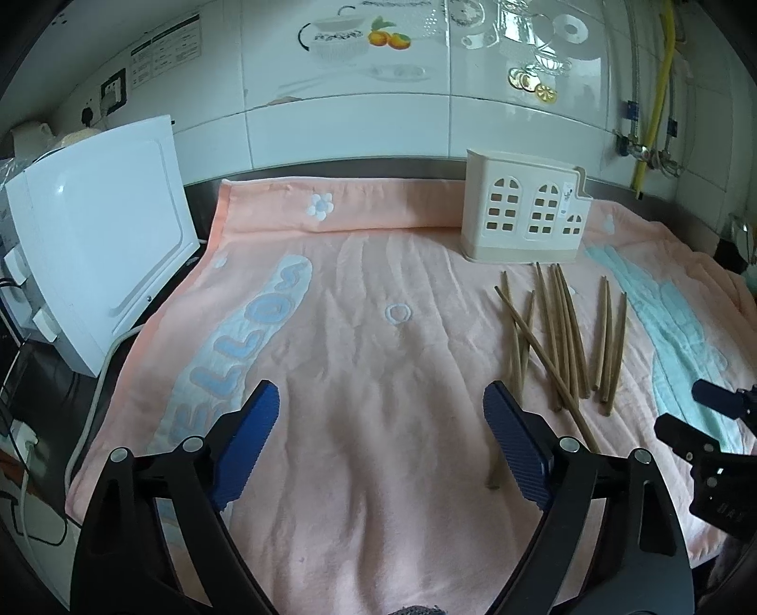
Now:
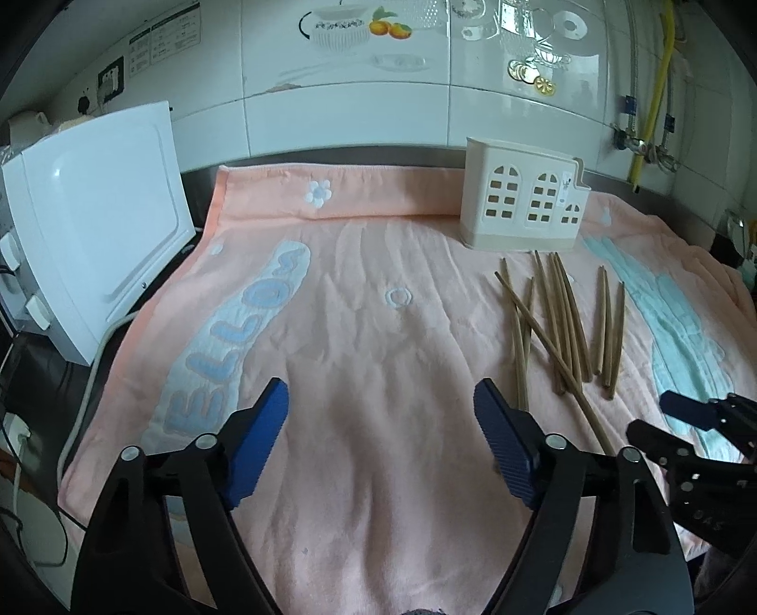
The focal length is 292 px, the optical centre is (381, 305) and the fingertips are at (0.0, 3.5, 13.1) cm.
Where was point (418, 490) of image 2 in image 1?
[412, 504]
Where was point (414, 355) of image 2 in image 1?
[411, 372]
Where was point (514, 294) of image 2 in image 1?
[513, 309]
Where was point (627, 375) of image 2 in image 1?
[625, 390]
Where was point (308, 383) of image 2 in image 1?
[307, 399]
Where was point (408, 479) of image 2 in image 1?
[401, 494]
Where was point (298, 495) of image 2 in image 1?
[296, 507]
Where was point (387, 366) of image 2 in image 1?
[385, 383]
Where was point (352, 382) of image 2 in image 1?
[350, 399]
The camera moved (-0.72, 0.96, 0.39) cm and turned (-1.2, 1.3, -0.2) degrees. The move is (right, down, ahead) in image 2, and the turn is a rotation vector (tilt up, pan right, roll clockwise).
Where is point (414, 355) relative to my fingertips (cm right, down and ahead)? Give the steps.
In image 1: (411, 372)
Lens distortion: small
Without the rotation = (411, 372) rotated by (1.2, -1.3, 0.2) degrees = (404, 366)
Disparity in y = 366 − 355 = 11 px
Pixels from centre = 366 − 305 = 61 px
Depth = (focal length × move down − pixels from centre × move ahead) ÷ disparity = (292 × 0.96 − 61 × 0.39) ÷ 11 = (280.32 − 23.79) ÷ 11 = 256.53 ÷ 11 = 23.3 cm
Right of the camera = (x − centre x) × depth ÷ focal length = (414 − 381) × 23.3 ÷ 292 = 2.6 cm
Down from the camera = (y − centre y) × depth ÷ focal length = (355 − 305) × 23.3 ÷ 292 = 4.0 cm
Offset = (right, down, depth) − fingertips = (2.6, 4.0, 23.3) − (0.0, 3.5, 13.1) = (2.6, 0.5, 10.2) cm
Between the fingers? no
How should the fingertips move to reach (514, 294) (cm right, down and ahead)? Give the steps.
In image 1: (513, 309)
Lens distortion: small
Without the rotation = (513, 309) rotated by (1.2, -1.3, 0.2) degrees = (505, 303)
Disparity in x = 505 − 514 = -9 px, too small to triangulate
Estimated depth ≈ 27.8 cm
Right of the camera ≈ 13.6 cm
Down from the camera ≈ -1.2 cm
Offset = (right, down, depth) − fingertips = (13.6, -1.2, 27.8) − (0.0, 3.5, 13.1) = (13.6, -4.7, 14.7) cm
Between the fingers? no
